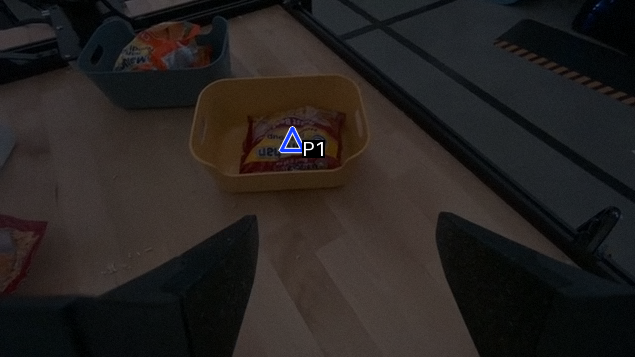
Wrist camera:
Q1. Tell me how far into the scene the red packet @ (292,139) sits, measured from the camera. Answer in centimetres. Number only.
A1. 40.1

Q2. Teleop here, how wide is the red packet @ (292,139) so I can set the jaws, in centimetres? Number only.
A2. 12.8

